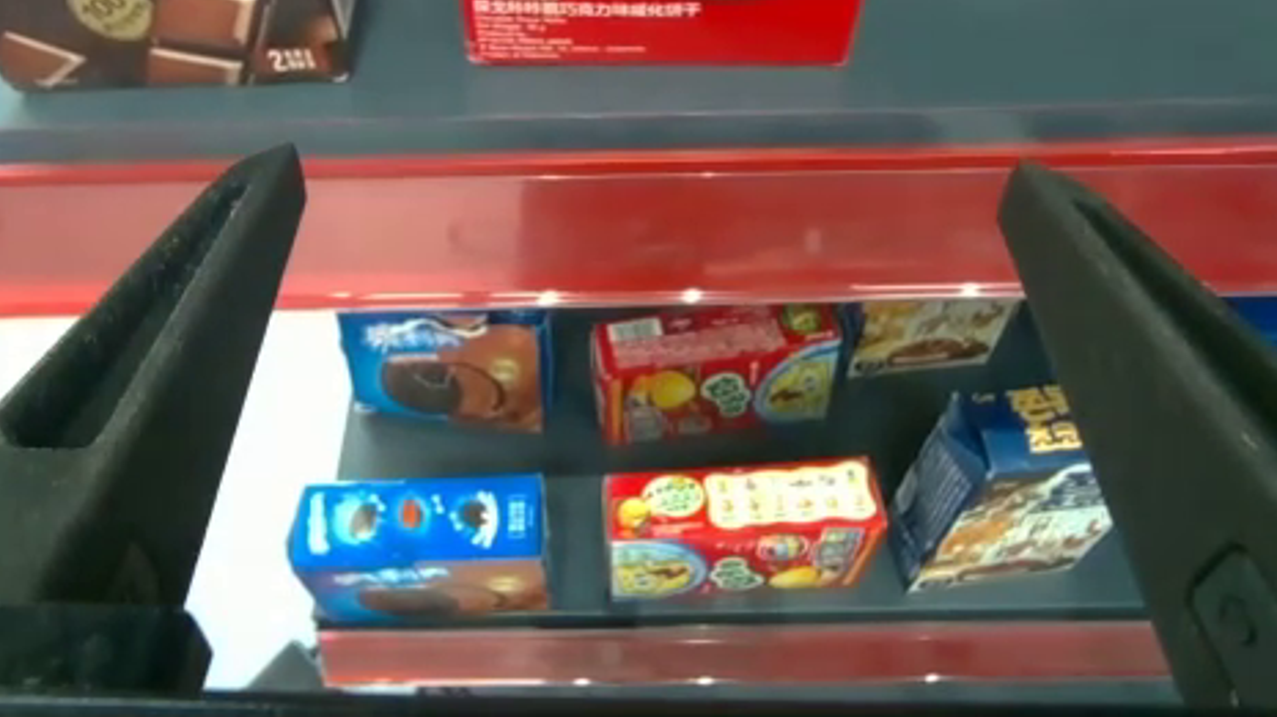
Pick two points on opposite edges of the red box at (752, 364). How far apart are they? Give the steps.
Physical size ≈ 14.2 cm
Opposite edges: (598, 383), (837, 354)
Size in pixels = √((837 − 598)² + (383 − 354)²) = 241 px
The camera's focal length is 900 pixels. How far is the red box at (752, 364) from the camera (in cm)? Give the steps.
Distance = focal length × physical size / size in pixels = 900 × 14.2 / 241 = 53.0 cm
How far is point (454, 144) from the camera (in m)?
0.210
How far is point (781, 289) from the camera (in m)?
0.217
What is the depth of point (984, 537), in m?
0.449
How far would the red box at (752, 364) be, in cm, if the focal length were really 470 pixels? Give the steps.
Distance = focal length × physical size / size in pixels = 470 × 14.2 / 241 = 27.7 cm
